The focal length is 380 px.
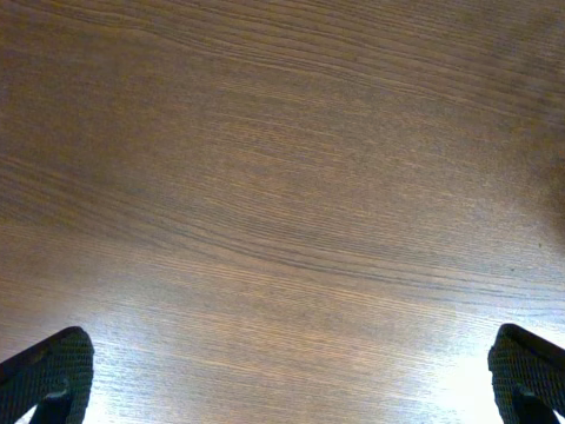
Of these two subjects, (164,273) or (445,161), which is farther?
(164,273)

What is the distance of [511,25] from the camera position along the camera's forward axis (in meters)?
0.296

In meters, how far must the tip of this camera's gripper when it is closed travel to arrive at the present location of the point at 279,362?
0.282

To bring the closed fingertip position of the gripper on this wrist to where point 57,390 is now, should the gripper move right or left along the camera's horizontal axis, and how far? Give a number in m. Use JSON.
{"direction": "left", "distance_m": 0.045}

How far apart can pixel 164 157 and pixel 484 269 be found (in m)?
0.297

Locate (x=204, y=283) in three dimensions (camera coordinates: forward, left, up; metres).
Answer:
(0.348, 0.070, -0.064)

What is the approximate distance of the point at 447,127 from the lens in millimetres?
312

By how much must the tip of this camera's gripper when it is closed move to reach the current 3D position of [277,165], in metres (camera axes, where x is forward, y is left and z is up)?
(0.232, 0.009, 0.074)

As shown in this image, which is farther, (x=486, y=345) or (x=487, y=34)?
(x=487, y=34)

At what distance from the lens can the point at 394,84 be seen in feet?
1.016

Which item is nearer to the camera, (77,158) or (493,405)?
(493,405)

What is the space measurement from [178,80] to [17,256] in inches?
8.47

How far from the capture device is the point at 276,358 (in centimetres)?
35.6

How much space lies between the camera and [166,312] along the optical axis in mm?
355

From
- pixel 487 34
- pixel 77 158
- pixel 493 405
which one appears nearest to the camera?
pixel 493 405

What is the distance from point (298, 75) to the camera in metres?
0.314

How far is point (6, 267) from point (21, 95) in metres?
0.153

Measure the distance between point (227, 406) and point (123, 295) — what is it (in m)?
0.145

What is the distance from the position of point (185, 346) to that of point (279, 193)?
0.168m

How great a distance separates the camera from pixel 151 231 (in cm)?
34.3

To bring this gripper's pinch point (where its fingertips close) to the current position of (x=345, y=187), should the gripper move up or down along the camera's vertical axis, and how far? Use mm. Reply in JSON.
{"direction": "up", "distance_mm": 55}

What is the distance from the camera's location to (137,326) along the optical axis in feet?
1.179

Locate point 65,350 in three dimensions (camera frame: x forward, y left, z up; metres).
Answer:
(0.077, 0.042, -0.027)

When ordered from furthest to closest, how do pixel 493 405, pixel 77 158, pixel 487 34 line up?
pixel 77 158 > pixel 487 34 > pixel 493 405

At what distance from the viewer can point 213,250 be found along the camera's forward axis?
34.3cm

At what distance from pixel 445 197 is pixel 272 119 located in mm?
162

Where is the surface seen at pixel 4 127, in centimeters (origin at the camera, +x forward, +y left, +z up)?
(33.7, 23.6, 7.1)
